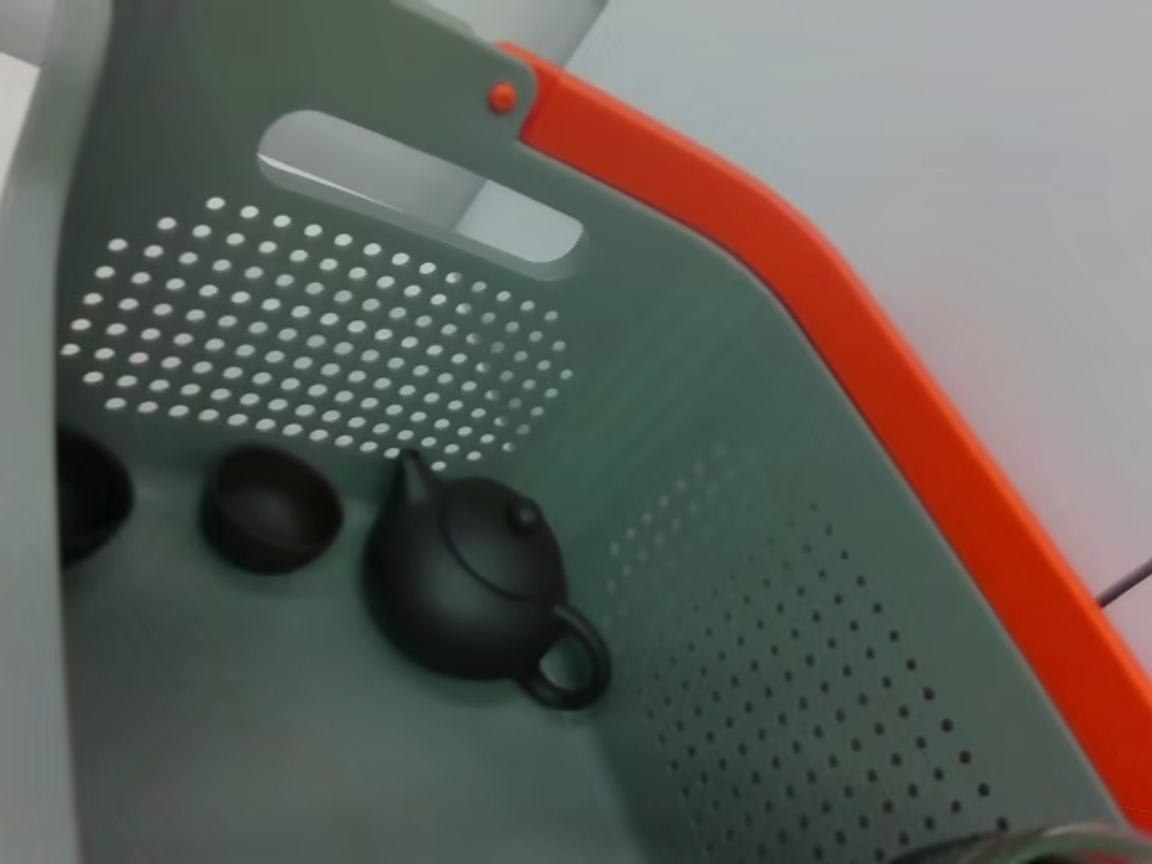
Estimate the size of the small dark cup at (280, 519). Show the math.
Real size ≈ 4.5 cm
Endpoints: (206, 479), (328, 545)
Size in the image = sqrt((328 - 206)^2 + (545 - 479)^2) = 139 px
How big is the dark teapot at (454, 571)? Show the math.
Real size ≈ 8.5 cm
Endpoints: (367, 540), (586, 619)
Size in the image = sqrt((586 - 367)^2 + (619 - 540)^2) = 233 px
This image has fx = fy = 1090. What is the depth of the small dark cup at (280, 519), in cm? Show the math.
Distance = focal length * real size / size in the image = 1090 * 4.5 / 139 = 35.3 cm
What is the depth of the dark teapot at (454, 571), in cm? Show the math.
Distance = focal length * real size / size in the image = 1090 * 8.5 / 233 = 39.8 cm
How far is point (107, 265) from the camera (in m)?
0.30
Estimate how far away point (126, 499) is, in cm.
33.5
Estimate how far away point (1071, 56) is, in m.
0.36
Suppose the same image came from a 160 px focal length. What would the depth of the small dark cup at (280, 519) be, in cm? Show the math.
Distance = focal length * real size / size in the image = 160 * 4.5 / 139 = 5.2 cm
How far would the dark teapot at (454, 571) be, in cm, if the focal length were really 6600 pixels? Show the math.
Distance = focal length * real size / size in the image = 6600 * 8.5 / 233 = 240.8 cm
